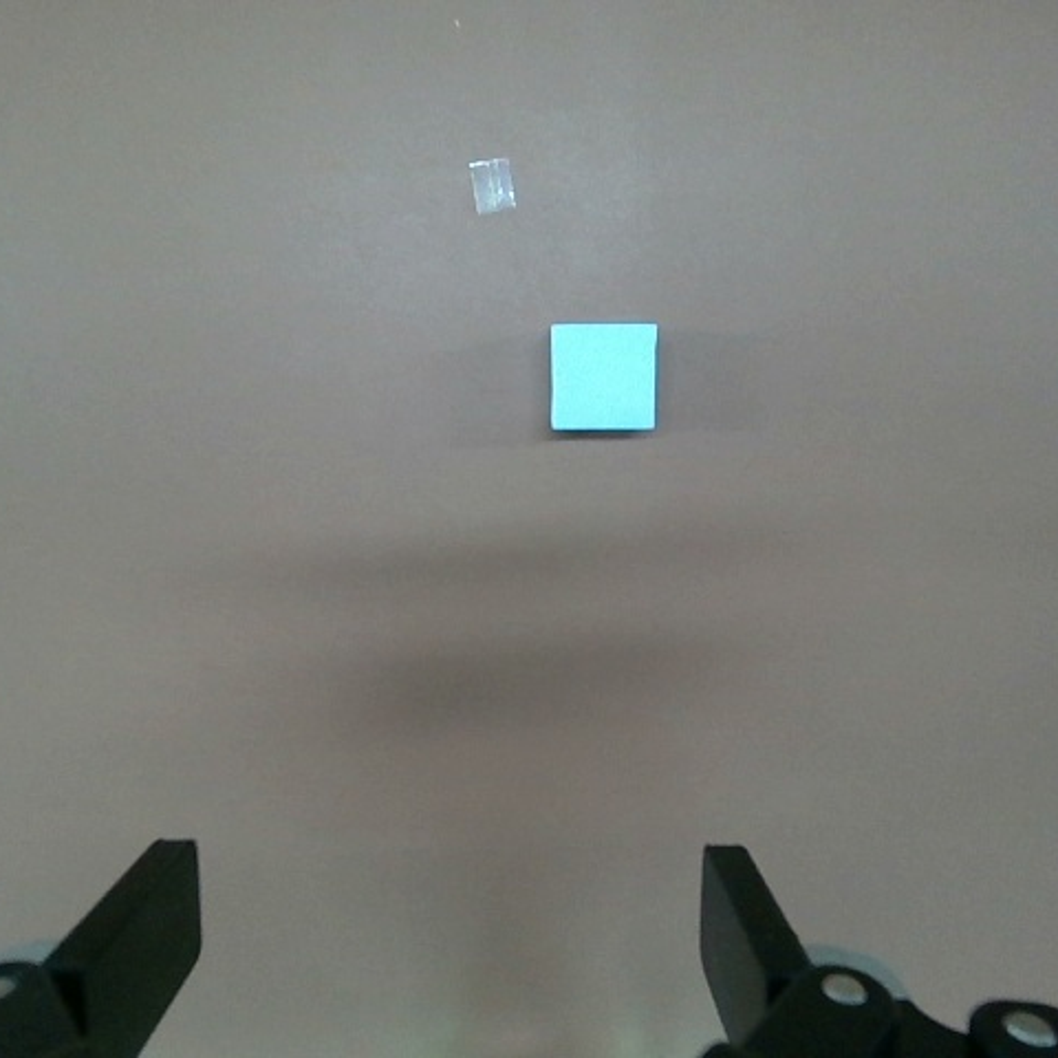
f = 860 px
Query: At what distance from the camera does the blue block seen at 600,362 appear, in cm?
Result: Looks like 50.1 cm.
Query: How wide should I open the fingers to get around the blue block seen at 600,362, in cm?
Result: About 6.1 cm, judging by the image.
